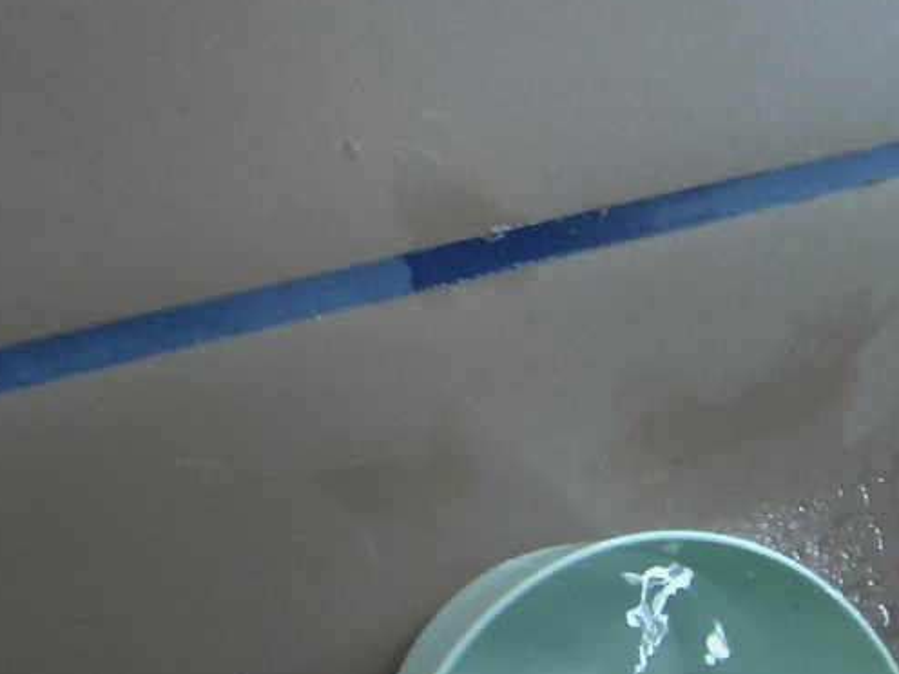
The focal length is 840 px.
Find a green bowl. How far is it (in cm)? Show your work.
Pixel: (666, 629)
Edge pixels: (426, 630), (870, 630)
Size in the image = 870 - 426 = 444 px
True size ≈ 9.8 cm
Distance from the camera = focal length × true size / size in the image = 840 × 9.8 / 444 = 18.5 cm
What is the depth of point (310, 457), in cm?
19.5
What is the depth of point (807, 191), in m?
0.23
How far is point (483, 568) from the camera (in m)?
0.20
